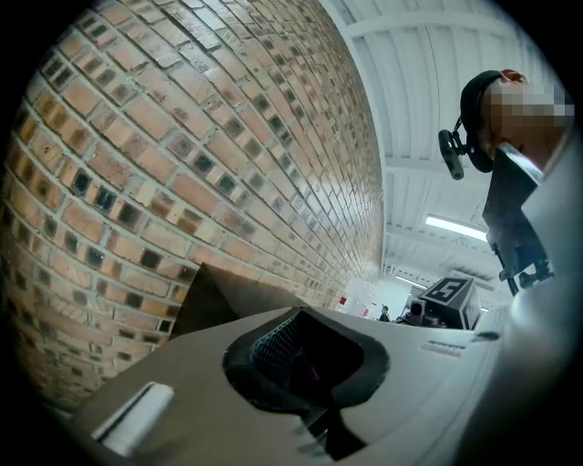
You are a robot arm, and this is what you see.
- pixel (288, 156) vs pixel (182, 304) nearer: pixel (182, 304)
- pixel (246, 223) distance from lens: 38.3 centimetres
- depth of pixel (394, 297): 391.9 centimetres
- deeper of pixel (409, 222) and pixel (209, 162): pixel (409, 222)
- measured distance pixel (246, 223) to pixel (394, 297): 552.7 centimetres
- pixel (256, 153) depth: 34.2 centimetres
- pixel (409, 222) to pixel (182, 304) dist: 342.2 centimetres
